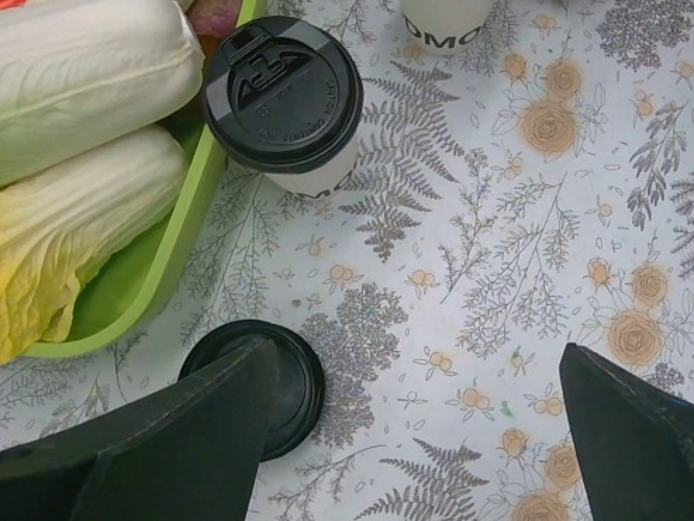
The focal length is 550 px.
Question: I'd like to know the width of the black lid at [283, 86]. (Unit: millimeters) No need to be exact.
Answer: 85 millimetres.

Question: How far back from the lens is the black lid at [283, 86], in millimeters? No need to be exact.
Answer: 304 millimetres.

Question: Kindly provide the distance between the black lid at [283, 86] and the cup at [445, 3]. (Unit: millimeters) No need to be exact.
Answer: 128 millimetres.

